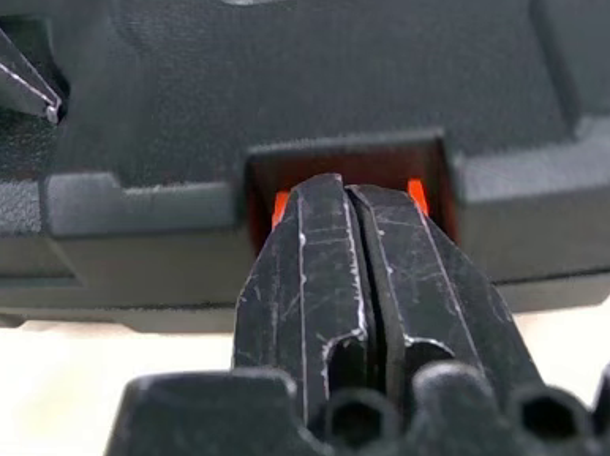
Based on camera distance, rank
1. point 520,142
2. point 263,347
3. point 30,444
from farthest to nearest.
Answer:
point 30,444, point 520,142, point 263,347

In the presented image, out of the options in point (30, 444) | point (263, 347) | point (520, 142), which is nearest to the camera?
point (263, 347)

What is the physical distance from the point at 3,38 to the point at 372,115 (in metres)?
0.07

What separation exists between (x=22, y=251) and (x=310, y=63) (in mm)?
63

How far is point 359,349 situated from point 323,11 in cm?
8.0

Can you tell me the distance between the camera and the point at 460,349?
2.49 inches

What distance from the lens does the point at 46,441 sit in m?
0.15

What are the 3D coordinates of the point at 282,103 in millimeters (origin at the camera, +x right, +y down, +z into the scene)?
(-4, -22, 109)

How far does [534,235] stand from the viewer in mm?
105

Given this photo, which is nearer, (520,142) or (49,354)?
(520,142)

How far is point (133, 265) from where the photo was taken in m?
0.11

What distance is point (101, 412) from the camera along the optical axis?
0.16m

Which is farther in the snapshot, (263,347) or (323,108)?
(323,108)

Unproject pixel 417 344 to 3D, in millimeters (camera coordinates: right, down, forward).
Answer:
(11, 12, 64)

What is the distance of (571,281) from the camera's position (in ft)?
0.38

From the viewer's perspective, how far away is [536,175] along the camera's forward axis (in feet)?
0.31

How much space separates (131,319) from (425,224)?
0.232 feet

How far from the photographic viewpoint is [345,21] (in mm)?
119

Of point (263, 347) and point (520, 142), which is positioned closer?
point (263, 347)

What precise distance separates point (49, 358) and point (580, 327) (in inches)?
5.14

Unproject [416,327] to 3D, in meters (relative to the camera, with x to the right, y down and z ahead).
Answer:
(0.011, 0.010, 0.065)

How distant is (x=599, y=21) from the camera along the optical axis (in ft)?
0.35
